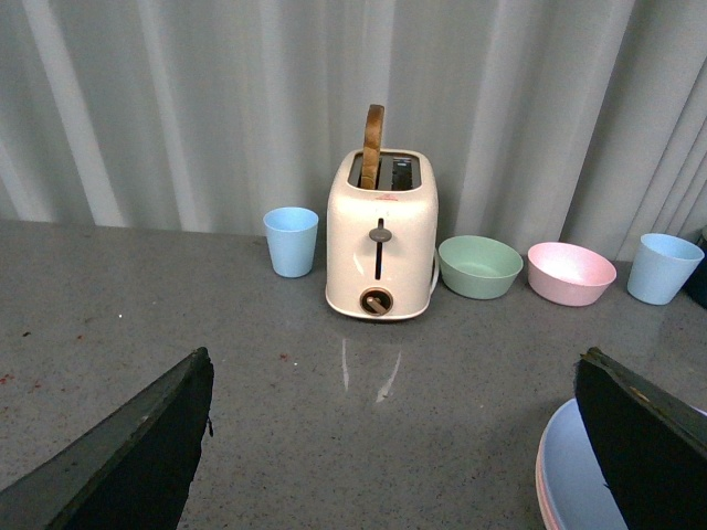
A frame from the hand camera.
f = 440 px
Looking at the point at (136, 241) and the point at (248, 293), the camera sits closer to the point at (248, 293).
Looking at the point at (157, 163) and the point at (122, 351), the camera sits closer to the point at (122, 351).
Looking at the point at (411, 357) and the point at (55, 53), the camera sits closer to the point at (411, 357).
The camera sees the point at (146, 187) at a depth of 76.3 cm.
